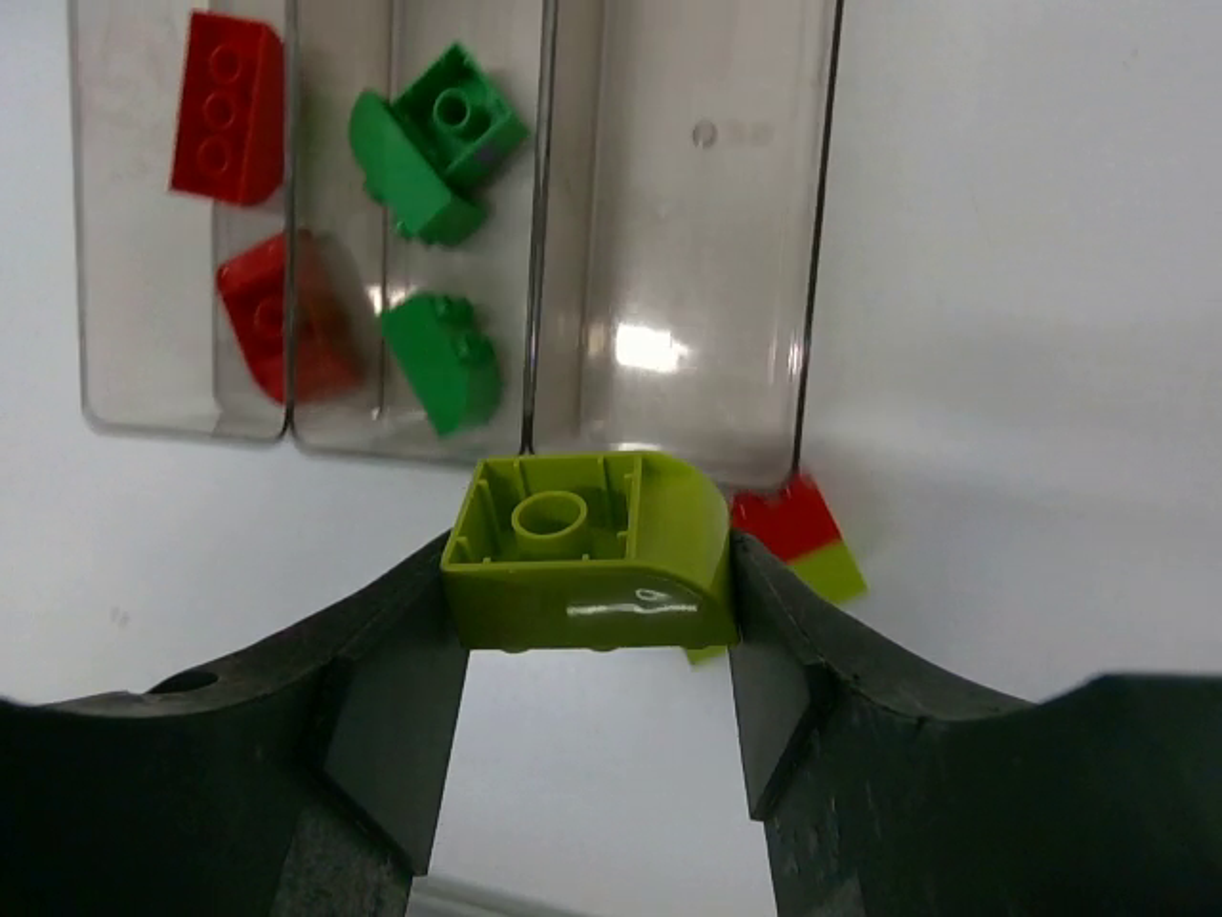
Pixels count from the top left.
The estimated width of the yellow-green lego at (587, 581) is 5 centimeters.
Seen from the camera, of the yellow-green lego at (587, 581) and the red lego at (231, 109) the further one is the red lego.
